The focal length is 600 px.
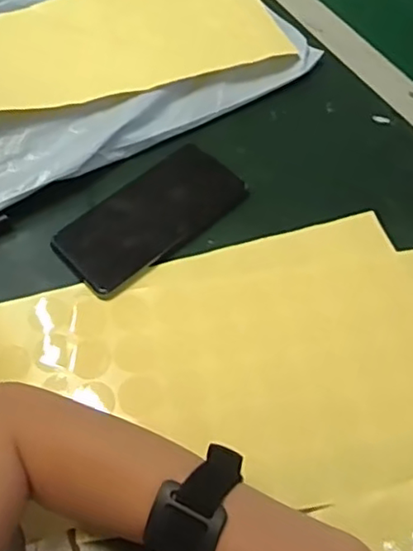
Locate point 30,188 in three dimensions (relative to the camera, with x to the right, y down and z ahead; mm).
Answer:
(-144, -71, 480)

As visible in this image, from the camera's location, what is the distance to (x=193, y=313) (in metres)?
0.447

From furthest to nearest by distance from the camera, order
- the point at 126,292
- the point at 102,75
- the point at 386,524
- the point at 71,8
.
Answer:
the point at 71,8
the point at 102,75
the point at 126,292
the point at 386,524

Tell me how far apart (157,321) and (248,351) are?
68mm

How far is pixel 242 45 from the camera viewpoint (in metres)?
0.560

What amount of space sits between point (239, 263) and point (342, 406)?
128 mm

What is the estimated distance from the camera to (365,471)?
390mm

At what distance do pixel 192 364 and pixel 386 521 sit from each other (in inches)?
5.81

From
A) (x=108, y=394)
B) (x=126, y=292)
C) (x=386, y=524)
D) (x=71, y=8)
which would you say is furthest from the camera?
(x=71, y=8)

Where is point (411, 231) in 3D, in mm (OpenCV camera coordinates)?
(160, -36, 491)

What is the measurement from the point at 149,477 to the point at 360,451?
0.478ft

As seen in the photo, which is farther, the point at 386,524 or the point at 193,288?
the point at 193,288

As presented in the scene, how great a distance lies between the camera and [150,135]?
0.525 meters

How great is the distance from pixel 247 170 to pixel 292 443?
9.09 inches

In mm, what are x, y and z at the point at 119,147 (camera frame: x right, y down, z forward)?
(-76, -112, 516)

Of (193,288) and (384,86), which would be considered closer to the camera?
(193,288)

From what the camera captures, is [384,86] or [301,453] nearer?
[301,453]

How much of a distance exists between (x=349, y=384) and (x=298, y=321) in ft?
0.180

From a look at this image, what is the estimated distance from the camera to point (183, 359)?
16.84 inches

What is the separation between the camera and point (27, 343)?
43.3cm

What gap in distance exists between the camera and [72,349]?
433 mm

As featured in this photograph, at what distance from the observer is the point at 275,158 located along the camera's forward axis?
53.5cm

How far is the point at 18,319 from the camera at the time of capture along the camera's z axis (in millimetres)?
441
